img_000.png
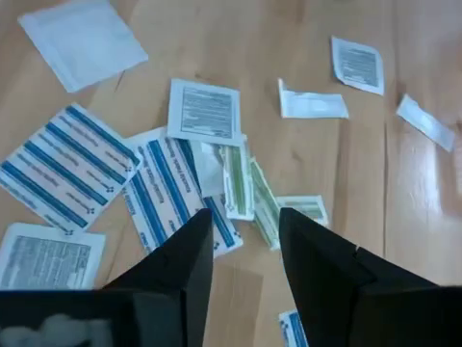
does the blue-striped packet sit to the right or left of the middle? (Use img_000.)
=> left
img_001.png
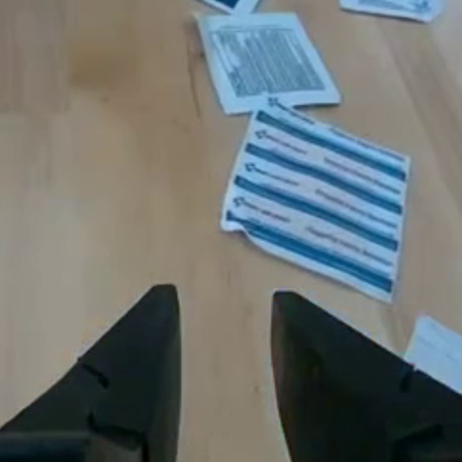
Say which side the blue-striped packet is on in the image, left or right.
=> right
